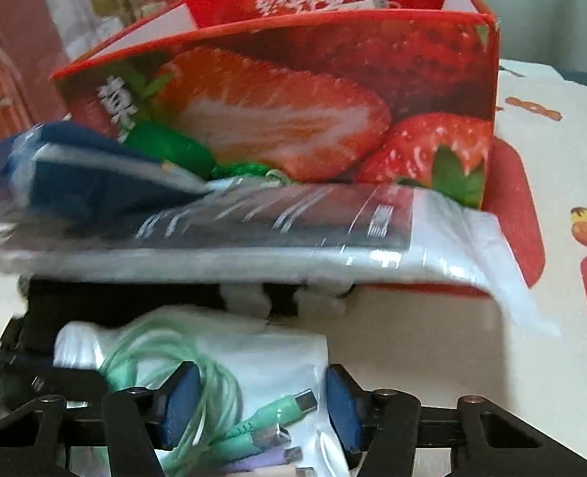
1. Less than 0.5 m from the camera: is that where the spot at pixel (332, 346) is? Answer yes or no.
Yes
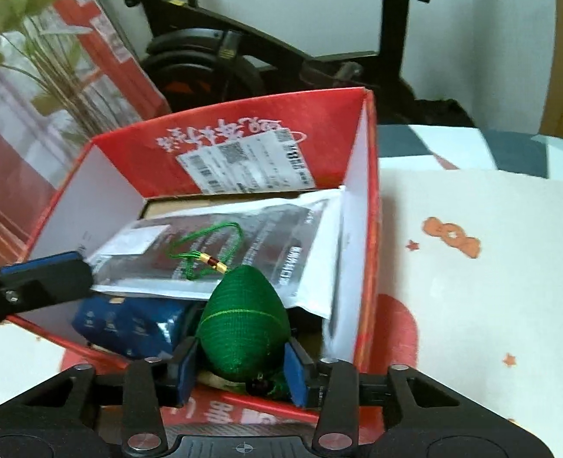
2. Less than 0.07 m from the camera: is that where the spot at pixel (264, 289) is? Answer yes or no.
No
